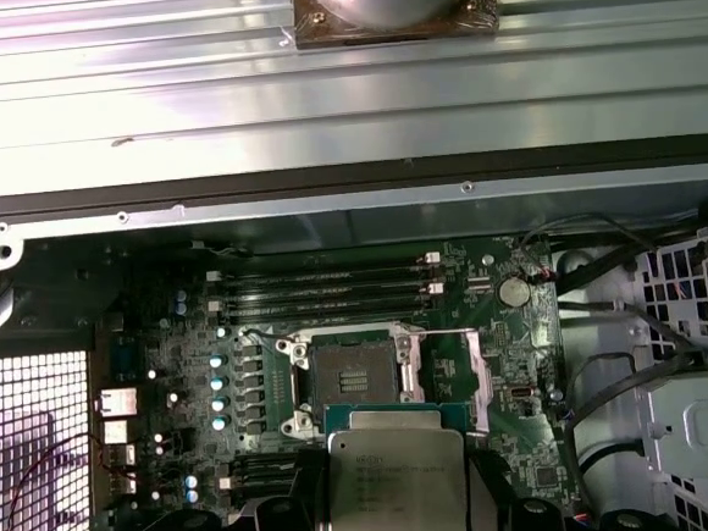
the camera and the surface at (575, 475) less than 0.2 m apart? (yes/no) no
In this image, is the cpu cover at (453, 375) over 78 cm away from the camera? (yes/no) no
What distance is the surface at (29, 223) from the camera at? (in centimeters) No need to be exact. about 19 cm
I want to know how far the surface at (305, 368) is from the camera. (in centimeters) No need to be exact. about 33 cm
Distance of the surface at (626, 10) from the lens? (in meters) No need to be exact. about 0.37 m
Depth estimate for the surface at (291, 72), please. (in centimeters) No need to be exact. about 38 cm
